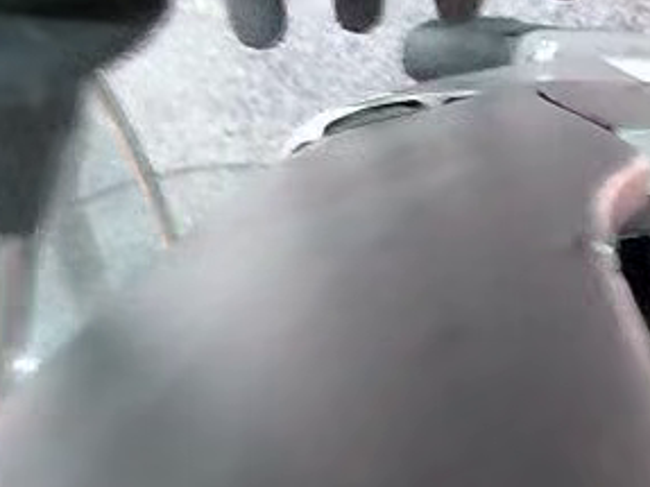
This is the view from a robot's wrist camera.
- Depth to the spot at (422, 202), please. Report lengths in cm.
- 11cm
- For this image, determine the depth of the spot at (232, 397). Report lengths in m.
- 0.08m
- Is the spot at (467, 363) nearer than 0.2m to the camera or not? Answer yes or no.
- yes
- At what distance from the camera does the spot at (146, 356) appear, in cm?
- 9cm
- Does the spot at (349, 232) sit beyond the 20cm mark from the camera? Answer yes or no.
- no
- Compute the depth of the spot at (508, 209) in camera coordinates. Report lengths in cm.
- 9cm
